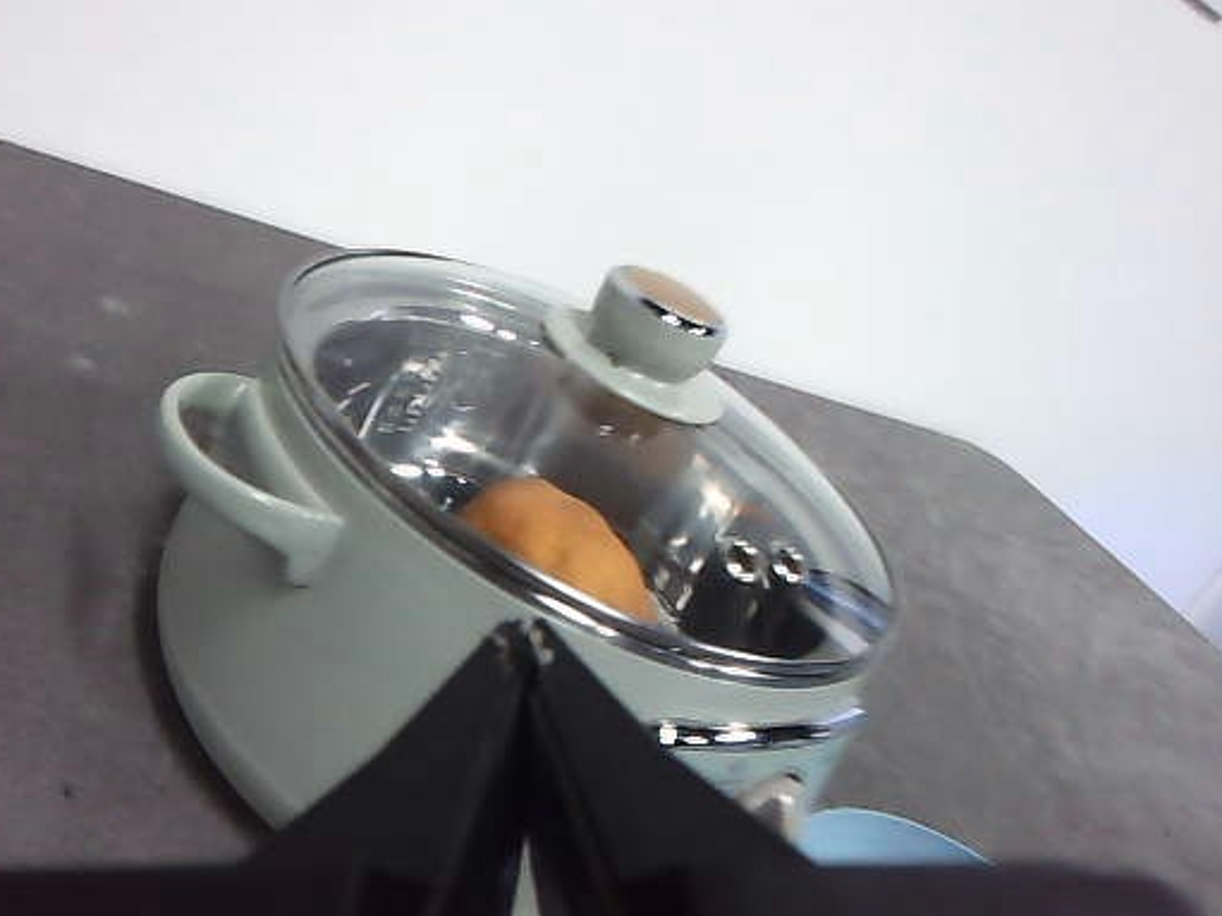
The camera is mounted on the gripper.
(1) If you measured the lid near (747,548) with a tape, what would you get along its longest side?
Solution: Approximately 23.5 cm.
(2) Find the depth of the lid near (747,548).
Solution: Estimated at 44.7 cm.
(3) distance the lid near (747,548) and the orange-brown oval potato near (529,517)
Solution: approx 10.8 cm
